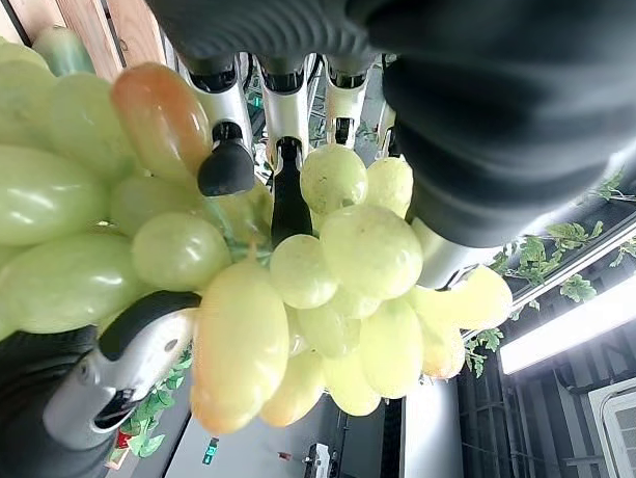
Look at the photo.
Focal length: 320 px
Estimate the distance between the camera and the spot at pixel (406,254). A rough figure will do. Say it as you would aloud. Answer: seventy-three millimetres
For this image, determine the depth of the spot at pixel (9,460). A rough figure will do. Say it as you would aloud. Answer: one hundred nineteen millimetres
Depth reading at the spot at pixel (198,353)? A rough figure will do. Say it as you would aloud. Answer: eighty-two millimetres
